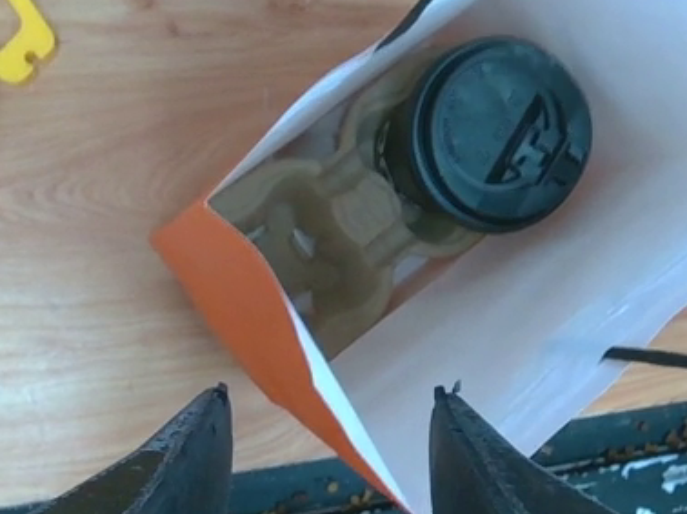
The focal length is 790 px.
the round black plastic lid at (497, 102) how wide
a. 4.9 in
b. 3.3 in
b
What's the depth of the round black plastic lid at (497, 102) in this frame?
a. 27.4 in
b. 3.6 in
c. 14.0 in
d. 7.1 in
c
